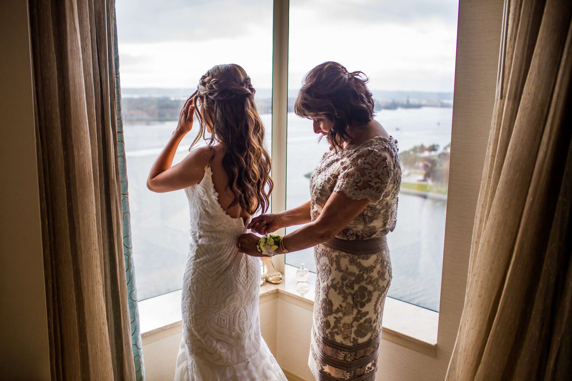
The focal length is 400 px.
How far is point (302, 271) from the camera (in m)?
2.617
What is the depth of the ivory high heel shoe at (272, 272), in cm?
283.4
